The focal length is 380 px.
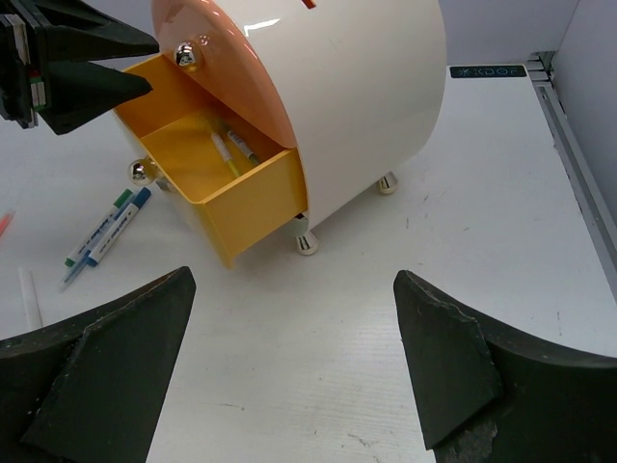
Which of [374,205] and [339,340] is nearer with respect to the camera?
[339,340]

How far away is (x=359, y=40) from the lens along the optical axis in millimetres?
267

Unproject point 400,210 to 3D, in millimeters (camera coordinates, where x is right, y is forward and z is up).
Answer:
(107, 442, 31)

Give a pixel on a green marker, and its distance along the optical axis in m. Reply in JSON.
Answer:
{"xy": [94, 234], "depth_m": 0.466}

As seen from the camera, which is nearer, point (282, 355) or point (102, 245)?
point (282, 355)

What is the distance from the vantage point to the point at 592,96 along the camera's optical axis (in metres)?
0.494

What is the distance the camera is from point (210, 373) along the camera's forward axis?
357 mm

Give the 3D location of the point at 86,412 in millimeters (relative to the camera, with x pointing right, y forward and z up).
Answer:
(-47, 78, -37)

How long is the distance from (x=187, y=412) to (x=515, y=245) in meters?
0.366

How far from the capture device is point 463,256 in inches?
15.67

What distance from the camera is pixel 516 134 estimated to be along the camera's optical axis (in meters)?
0.496

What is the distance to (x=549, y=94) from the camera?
56.8 cm

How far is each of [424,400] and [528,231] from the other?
1.179 ft

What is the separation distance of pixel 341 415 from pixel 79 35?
33.8cm

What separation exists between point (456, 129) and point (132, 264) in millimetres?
452

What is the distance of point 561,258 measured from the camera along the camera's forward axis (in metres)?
0.383

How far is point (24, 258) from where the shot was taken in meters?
0.466

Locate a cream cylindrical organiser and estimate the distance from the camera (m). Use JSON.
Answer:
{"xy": [367, 96], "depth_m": 0.283}

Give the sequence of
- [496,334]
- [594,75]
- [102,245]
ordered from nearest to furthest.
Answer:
[496,334] → [102,245] → [594,75]
